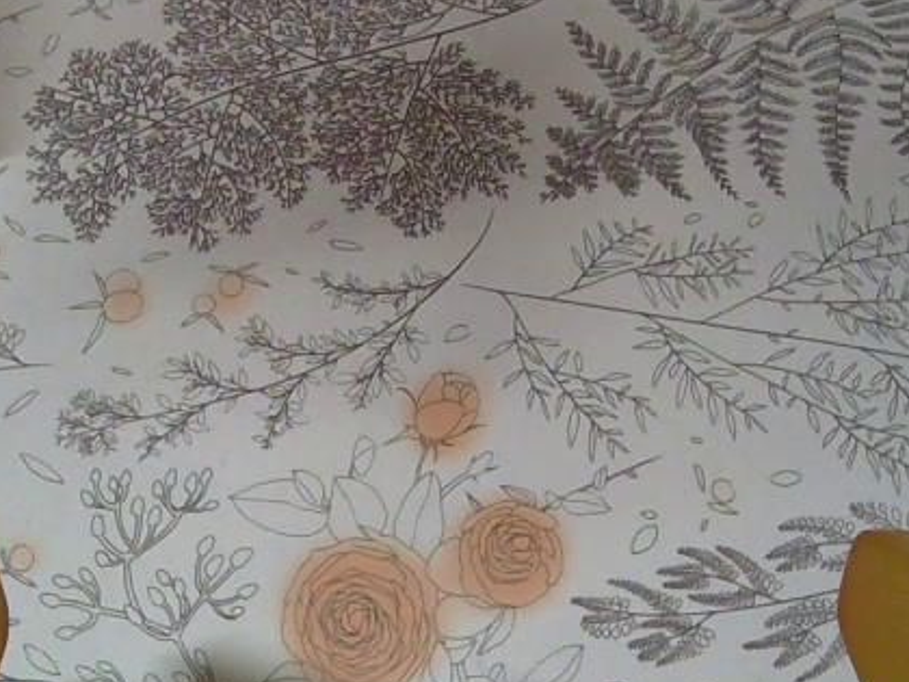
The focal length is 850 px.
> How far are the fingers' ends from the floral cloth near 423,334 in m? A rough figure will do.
0.13
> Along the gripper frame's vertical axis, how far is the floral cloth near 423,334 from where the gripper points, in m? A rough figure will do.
down: 0.04
